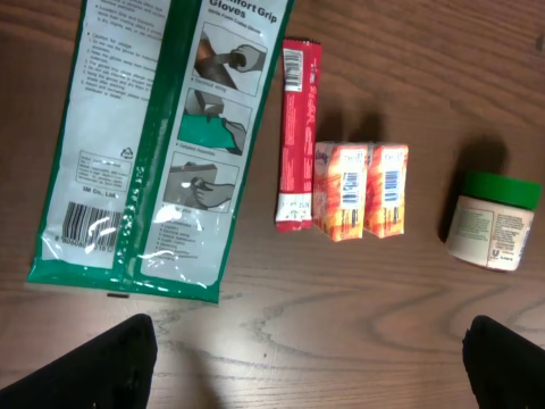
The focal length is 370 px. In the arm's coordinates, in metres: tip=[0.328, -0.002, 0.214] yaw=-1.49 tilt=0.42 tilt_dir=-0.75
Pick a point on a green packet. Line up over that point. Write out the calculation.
Green packet: at (174, 60)
Going straight down, the gripper lands at: (222, 202)
Error right in the picture ≈ -0.031 m
Error up in the picture ≈ 0.104 m
Picture right, in the arm's axes = (cos(yaw), sin(yaw)) = (cos(-1.49), sin(-1.49)) = (0.081, -0.997)
Picture up, in the arm's axes = (-sin(yaw), cos(yaw)) = (0.997, 0.081)
Move = error right × picture right + error up × picture up = -0.031 × (0.081, -0.997) + 0.104 × (0.997, 0.081) = (0.101, 0.039) m
Goal = tip + move = (0.328, -0.002) + (0.101, 0.039) = (0.429, 0.037) m
Length of the move = √(0.101² + 0.039²) = 0.108 m
Lined up to begin with (within 0.02 m)? 0.108 ≥ 0.02, so no
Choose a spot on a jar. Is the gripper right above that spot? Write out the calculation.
Jar: at (497, 205)
Going straight down, the gripper lands at: (222, 202)
Error right in the picture ≈ 0.232 m
Error up in the picture ≈ -0.005 m
Picture right, in the arm's axes = (cos(yaw), sin(yaw)) = (cos(-1.49), sin(-1.49)) = (0.081, -0.997)
Picture up, in the arm's axes = (-sin(yaw), cos(yaw)) = (0.997, 0.081)
Move = error right × picture right + error up × picture up = 0.232 × (0.081, -0.997) + (-0.005) × (0.997, 0.081) = (0.014, -0.232) m
Goal = tip + move = (0.328, -0.002) + (0.014, -0.232) = (0.342, -0.234) m
Length of the move = √(0.014² + (-0.232)²) = 0.232 m
Lined up (within 0.02 m)? 0.232 ≥ 0.02, so no
